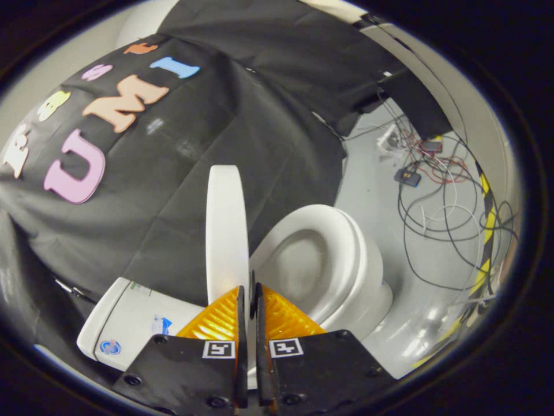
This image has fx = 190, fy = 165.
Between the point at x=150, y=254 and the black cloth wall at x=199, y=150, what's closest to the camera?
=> the point at x=150, y=254
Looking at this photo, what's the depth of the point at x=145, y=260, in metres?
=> 0.526 metres
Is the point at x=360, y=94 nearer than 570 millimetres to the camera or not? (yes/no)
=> no
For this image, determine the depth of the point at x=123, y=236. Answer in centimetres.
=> 49.2 centimetres
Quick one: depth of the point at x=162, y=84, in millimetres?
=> 563 millimetres
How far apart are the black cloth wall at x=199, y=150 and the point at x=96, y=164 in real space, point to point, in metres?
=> 0.427 metres
